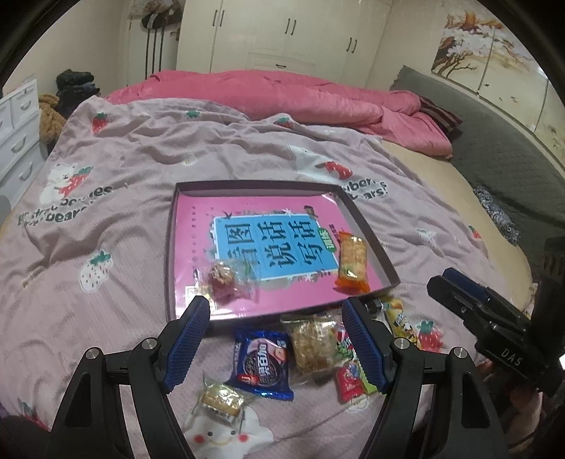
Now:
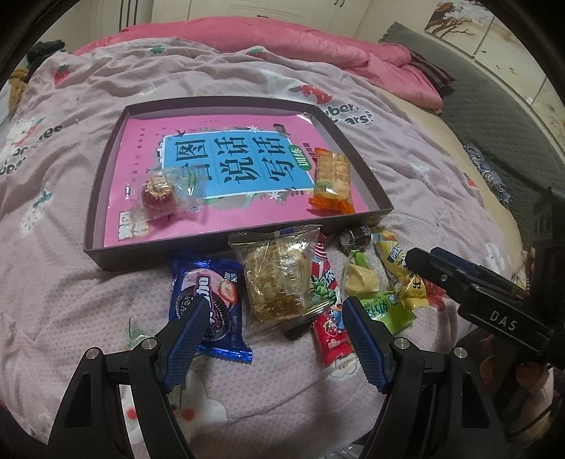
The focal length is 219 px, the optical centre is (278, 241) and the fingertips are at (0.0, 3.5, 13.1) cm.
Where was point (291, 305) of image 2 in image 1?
[323, 363]
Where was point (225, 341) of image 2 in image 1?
[276, 386]
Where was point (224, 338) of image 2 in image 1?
[276, 384]
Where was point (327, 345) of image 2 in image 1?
[346, 388]
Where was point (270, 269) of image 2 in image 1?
[310, 340]
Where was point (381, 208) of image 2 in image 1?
[391, 282]
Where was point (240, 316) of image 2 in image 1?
[287, 369]
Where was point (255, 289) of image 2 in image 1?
[300, 353]
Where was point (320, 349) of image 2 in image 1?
[340, 391]
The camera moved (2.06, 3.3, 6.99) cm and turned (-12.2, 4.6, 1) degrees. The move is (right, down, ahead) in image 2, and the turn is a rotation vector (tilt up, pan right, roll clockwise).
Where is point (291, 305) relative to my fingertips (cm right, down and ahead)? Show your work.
In image 1: (323, 363)
Lens distortion: too large to triangulate
Depth ~ 13.6 cm
Right of the camera = (x - centre x) * depth / focal length = (291 - 278) * 13.6 / 219 = 0.8 cm
Down from the camera = (y - centre y) * depth / focal length = (305 - 241) * 13.6 / 219 = 4.0 cm
From the fingertips = (right, down, depth) - fingertips = (0.8, 4.0, 13.6) - (0.0, 3.5, 13.1) = (0.8, 0.5, 0.5) cm
Between the fingers? yes
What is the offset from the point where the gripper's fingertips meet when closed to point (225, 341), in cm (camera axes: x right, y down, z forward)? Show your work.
In image 1: (276, 386)
Lens distortion: too large to triangulate
Depth ~ 13.5 cm
Right of the camera ~ -3.6 cm
Down from the camera ~ 6.8 cm
From the fingertips = (right, down, depth) - fingertips = (-3.6, 6.8, 13.5) - (0.0, 3.5, 13.1) = (-3.6, 3.3, 0.4) cm
Between the fingers? no
